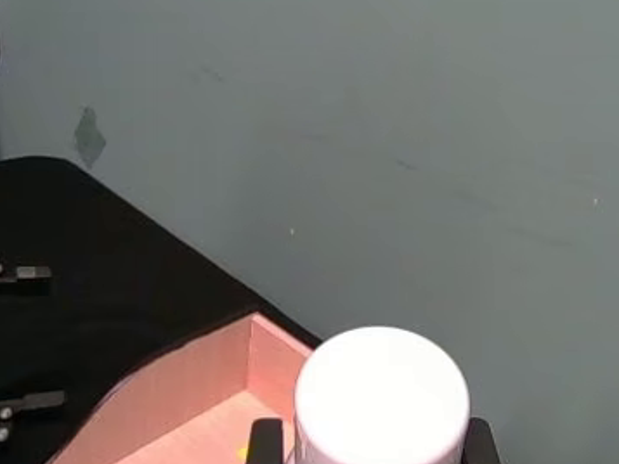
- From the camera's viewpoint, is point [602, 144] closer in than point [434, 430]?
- no
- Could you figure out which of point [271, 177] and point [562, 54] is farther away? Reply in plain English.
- I think point [271, 177].
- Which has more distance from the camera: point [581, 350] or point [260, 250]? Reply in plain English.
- That's point [260, 250].
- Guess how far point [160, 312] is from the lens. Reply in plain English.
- That's 0.608 meters.
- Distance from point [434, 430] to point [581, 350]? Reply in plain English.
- Looks like 0.339 meters.
